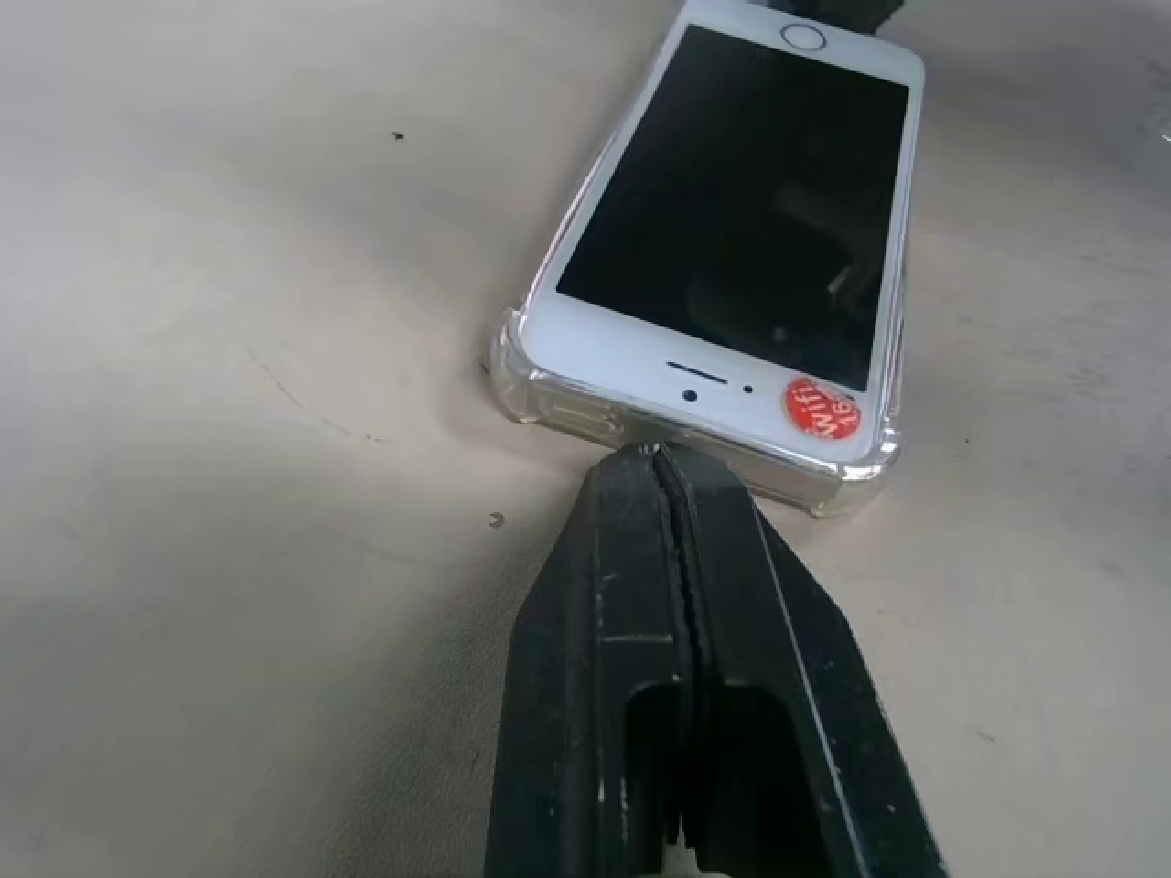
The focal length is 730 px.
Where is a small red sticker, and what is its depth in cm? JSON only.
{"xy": [824, 412], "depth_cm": 10.6}
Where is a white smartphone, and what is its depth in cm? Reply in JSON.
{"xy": [718, 288], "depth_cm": 11.6}
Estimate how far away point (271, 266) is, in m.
0.118
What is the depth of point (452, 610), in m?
0.094
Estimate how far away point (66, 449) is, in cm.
9.9
